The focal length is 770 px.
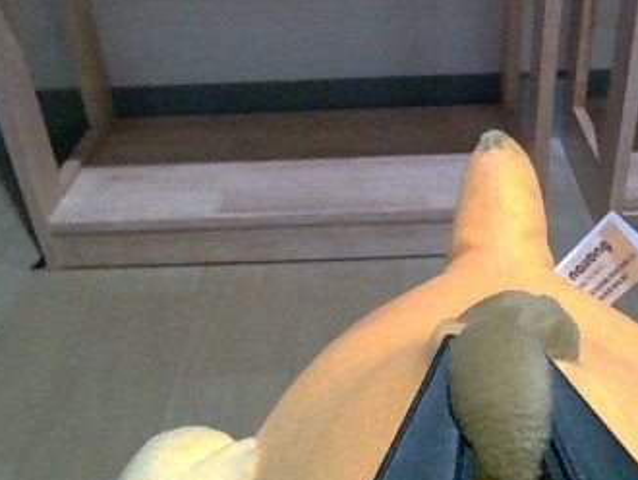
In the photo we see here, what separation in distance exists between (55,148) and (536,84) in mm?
835

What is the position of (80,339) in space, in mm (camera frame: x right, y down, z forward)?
(-274, 114, 947)

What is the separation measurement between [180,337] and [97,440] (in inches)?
6.04

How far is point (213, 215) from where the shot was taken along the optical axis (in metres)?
1.035

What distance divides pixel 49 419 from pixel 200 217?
0.306 m

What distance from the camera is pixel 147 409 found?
0.850 metres

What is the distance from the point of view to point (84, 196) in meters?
1.097

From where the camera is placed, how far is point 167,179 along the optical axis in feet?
3.669

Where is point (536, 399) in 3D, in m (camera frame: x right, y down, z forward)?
(0.023, 0.017, 0.079)

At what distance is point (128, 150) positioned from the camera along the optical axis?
119.4 cm

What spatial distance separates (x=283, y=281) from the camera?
3.275ft

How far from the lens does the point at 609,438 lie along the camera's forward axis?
75mm

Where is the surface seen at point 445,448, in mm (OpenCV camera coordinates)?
(13, 20, 76)

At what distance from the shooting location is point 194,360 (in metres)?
0.900

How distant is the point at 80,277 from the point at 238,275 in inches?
8.02

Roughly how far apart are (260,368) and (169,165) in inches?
15.56

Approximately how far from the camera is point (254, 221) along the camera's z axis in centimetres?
102.5
